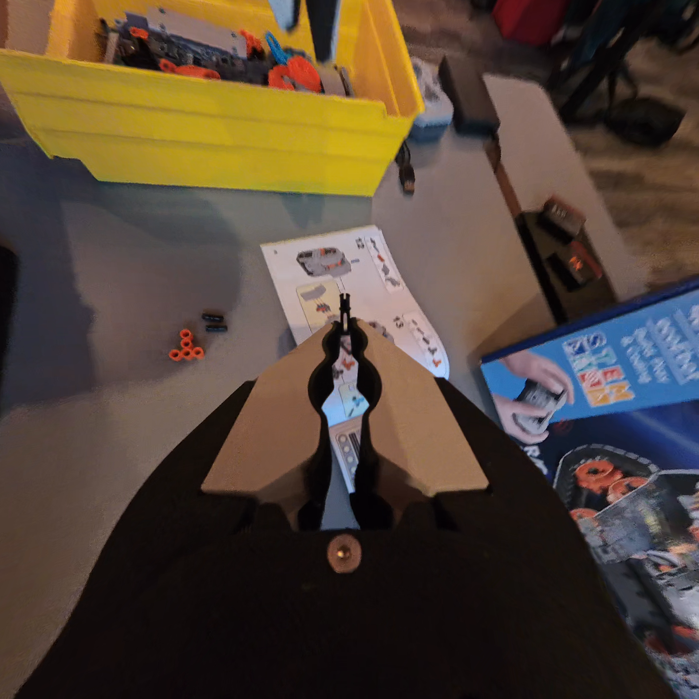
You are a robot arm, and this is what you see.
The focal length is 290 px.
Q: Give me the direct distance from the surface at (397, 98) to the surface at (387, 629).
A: 0.357 m
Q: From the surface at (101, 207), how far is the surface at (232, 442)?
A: 0.302 m
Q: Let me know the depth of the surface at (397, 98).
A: 0.271 m
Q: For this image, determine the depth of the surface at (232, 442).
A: 0.075 m
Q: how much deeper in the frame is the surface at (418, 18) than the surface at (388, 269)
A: 1.537 m
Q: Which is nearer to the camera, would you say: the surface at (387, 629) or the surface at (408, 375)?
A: The surface at (387, 629)
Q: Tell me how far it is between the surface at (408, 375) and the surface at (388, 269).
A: 0.228 m
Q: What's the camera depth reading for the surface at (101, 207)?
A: 0.258 m
